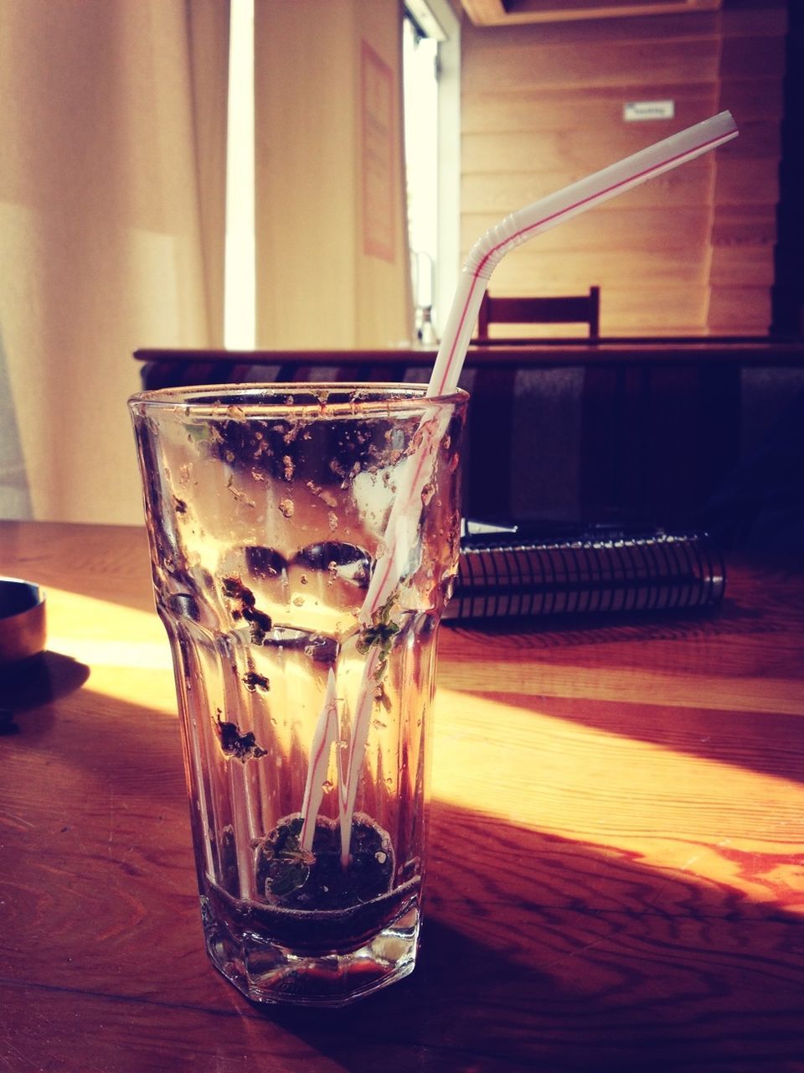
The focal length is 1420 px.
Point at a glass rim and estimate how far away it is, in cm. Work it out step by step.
Pixel: (295, 399)
Endpoints: (131, 399), (469, 396)
Size in the image = sqrt((469 - 131)**2 + (399 - 396)**2) = 338 px
Actual size ~ 8.9 cm
Distance from the camera = focal length * actual size / size in the image = 1420 * 8.9 / 338 = 37.4 cm
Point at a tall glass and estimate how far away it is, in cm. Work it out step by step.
Pixel: (301, 663)
Endpoints: (293, 384), (314, 1003)
Size in the image = sqrt((314 - 293)**2 + (1003 - 384)**2) = 619 px
Actual size ~ 15.6 cm
Distance from the camera = focal length * actual size / size in the image = 1420 * 15.6 / 619 = 35.8 cm
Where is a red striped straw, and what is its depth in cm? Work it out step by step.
Pixel: (448, 386)
Endpoints: (309, 836), (722, 111)
Size in the image = sqrt((722 - 309)**2 + (836 - 111)**2) = 834 px
Actual size ~ 20.1 cm
Distance from the camera = focal length * actual size / size in the image = 1420 * 20.1 / 834 = 34.2 cm
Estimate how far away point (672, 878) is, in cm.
39.7
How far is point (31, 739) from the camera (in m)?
0.497
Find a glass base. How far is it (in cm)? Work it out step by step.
Pixel: (309, 966)
Endpoints: (210, 957), (414, 961)
Size in the image = sqrt((414 - 210)**2 + (961 - 957)**2) = 204 px
Actual size ~ 5.0 cm
Distance from the camera = focal length * actual size / size in the image = 1420 * 5.0 / 204 = 34.8 cm
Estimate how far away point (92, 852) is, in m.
0.415
